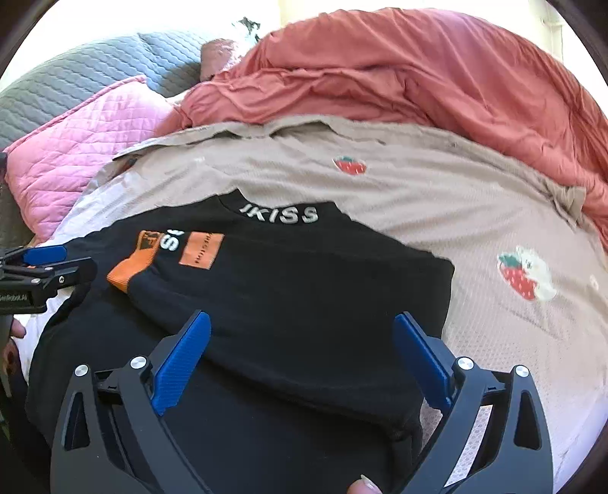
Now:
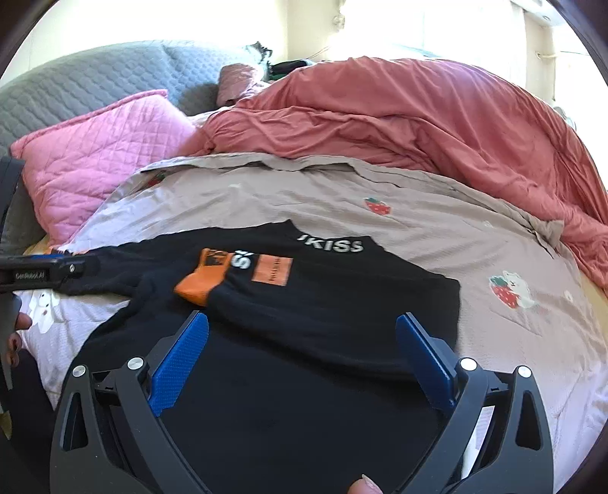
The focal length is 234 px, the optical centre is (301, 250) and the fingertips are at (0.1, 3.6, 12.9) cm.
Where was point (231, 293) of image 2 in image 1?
[152, 279]
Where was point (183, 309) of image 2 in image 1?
[114, 298]
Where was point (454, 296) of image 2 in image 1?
[444, 283]
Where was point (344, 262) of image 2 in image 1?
[290, 236]
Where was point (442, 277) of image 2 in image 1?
[429, 256]
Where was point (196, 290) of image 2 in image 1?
[122, 277]
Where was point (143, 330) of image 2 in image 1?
[81, 321]
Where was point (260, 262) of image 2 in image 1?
[190, 241]
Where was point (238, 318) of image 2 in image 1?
[148, 308]
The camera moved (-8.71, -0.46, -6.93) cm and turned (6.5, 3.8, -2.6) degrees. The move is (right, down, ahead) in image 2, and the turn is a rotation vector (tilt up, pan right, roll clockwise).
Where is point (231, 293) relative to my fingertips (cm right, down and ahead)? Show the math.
Same point in image 1: (152, 279)
Lens distortion: too large to triangulate
Depth: about 25.5 cm
Right of the camera: about -8.0 cm
Down from the camera: about 4.9 cm
From the fingertips = (right, down, depth) - fingertips = (-8.0, 4.9, 25.5) - (0.1, 3.6, 12.9) = (-8.1, 1.3, 12.6) cm
Between the fingers? no
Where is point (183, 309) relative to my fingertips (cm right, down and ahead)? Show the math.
Same point in image 1: (114, 298)
Lens distortion: too large to triangulate
Depth: about 24.3 cm
Right of the camera: about -13.9 cm
Down from the camera: about 7.0 cm
From the fingertips = (right, down, depth) - fingertips = (-13.9, 7.0, 24.3) - (0.1, 3.6, 12.9) = (-14.0, 3.4, 11.4) cm
Between the fingers? no
